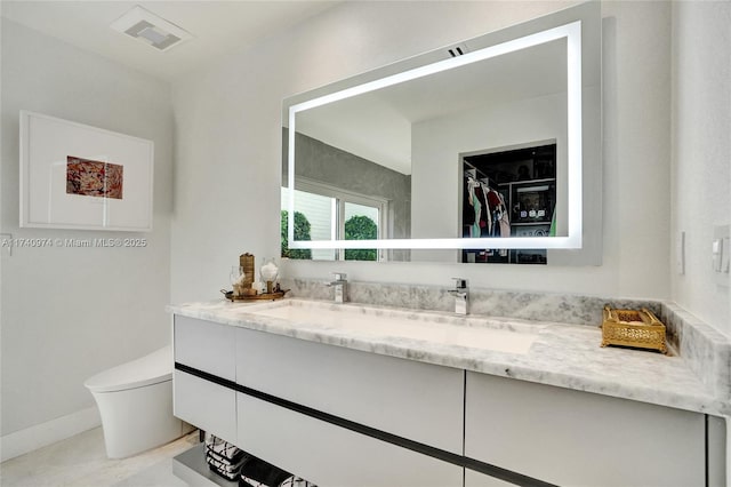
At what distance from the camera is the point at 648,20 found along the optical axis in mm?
1193

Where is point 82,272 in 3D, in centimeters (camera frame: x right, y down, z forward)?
(-178, 18, 235)

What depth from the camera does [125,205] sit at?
8.04 feet

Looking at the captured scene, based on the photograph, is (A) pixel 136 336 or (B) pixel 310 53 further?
(A) pixel 136 336

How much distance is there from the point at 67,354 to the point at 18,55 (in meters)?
1.75

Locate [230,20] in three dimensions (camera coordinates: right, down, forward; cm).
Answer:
(-74, -123, 206)

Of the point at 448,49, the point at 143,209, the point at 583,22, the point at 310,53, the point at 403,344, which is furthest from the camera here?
the point at 143,209

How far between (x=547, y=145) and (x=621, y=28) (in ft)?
1.40

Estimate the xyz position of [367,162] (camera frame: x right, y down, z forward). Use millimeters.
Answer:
(8, -383, 1779)

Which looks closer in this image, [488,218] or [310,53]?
[488,218]

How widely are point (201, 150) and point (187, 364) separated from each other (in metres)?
1.53

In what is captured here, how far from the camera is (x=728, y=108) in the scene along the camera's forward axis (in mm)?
729

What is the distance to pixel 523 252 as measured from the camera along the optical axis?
4.55 feet

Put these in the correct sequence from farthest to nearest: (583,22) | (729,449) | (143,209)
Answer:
(143,209) → (583,22) → (729,449)

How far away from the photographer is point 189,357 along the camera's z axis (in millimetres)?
1641

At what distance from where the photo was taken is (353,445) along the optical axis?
109 centimetres

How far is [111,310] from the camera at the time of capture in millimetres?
2490

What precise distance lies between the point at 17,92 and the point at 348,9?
1.90 m

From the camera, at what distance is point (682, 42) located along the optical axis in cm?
105

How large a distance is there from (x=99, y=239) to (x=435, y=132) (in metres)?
2.24

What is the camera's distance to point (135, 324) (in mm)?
2613

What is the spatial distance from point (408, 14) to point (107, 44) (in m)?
1.89
